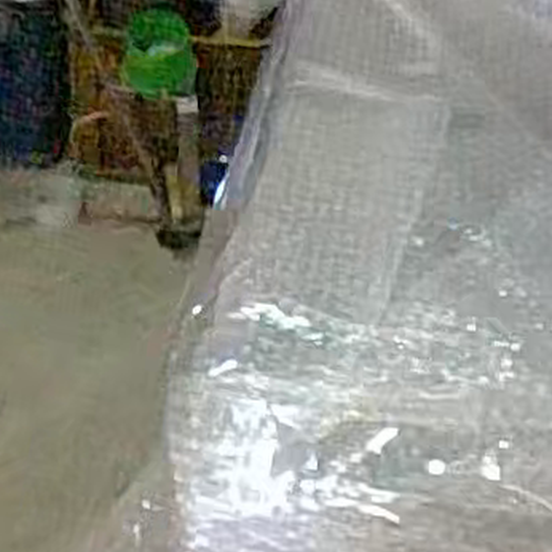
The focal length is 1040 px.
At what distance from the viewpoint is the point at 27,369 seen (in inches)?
67.66

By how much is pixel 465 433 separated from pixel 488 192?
0.636 ft

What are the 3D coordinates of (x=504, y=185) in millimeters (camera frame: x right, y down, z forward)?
(151, -59, 679)

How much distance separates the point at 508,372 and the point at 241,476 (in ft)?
0.487

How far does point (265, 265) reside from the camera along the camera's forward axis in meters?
0.626

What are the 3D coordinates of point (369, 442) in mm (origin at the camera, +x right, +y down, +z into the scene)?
(47, 81, 531)

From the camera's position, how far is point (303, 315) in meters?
0.585

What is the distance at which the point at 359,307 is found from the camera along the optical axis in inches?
23.06

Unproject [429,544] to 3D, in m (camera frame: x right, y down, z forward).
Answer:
(0.076, 0.130, 0.529)

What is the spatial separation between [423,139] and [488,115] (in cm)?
6.6

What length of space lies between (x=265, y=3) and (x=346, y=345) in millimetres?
1293

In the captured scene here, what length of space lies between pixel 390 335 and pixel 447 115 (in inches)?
8.97

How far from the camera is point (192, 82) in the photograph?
64.58 inches

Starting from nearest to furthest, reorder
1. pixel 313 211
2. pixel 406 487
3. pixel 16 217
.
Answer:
pixel 406 487, pixel 313 211, pixel 16 217

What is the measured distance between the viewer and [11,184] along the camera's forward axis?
1.841 m

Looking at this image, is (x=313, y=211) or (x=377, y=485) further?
(x=313, y=211)

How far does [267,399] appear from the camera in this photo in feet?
1.763

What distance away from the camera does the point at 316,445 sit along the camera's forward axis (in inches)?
20.89

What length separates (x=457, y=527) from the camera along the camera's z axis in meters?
0.523

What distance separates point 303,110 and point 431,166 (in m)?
0.109

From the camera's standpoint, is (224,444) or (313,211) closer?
(224,444)

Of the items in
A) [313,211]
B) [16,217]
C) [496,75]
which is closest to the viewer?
[313,211]
